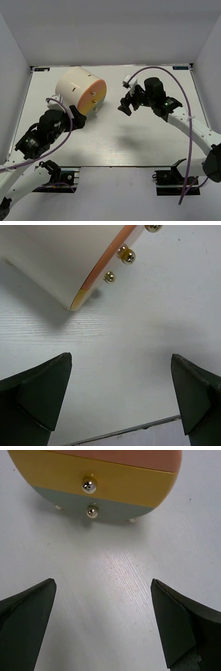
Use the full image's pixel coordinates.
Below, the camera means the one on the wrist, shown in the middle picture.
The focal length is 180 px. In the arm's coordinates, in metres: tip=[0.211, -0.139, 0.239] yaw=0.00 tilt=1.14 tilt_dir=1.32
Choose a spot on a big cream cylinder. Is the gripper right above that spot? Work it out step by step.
Big cream cylinder: pixel (38, 257)
Going straight down, the gripper lands at: (69, 365)
Gap right in the picture ≈ -0.070 m
Gap up in the picture ≈ 0.108 m
Picture right, in the arm's axes = (cos(yaw), sin(yaw)) = (cos(0.00), sin(0.00)) = (1.000, 0.000)
Picture up, in the arm's axes = (-sin(yaw), cos(yaw)) = (0.000, 1.000)
Move = gap right * picture right + gap up * picture up = -0.070 * (1.000, 0.000) + 0.108 * (0.000, 1.000) = (-0.070, 0.108) m
Target = tip + move = (0.211, -0.139) + (-0.070, 0.108) = (0.141, -0.031) m
Length of the move = sqrt((-0.070)^2 + 0.108^2) = 0.129 m
Lined up (within 0.02 m)? 0.129 >= 0.02, so no
